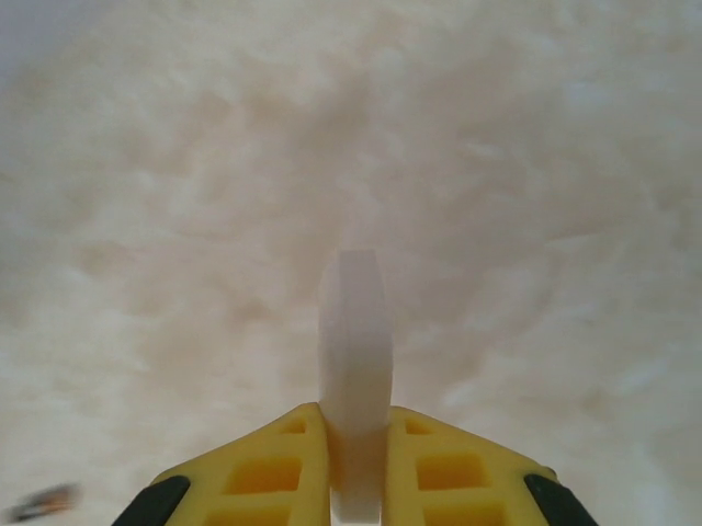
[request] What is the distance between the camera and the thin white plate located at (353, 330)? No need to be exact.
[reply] About 8 centimetres.
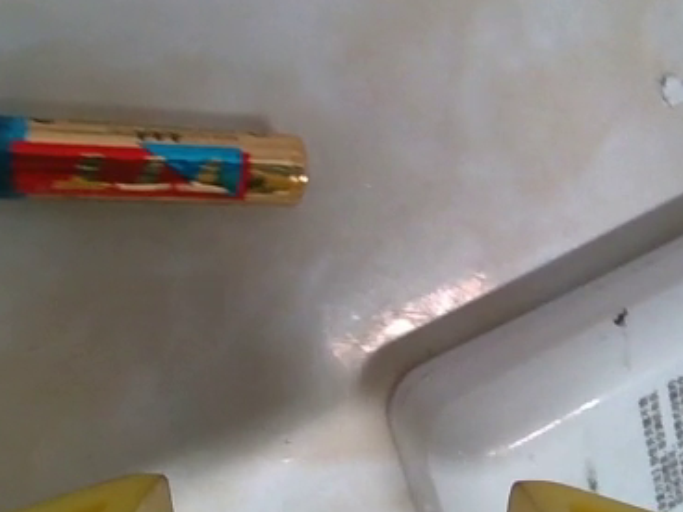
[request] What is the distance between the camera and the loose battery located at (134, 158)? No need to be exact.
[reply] About 9 centimetres.
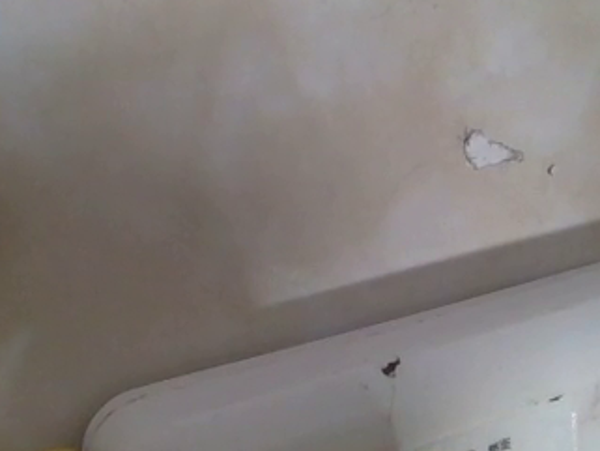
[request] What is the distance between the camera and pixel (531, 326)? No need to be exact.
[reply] About 11 centimetres.
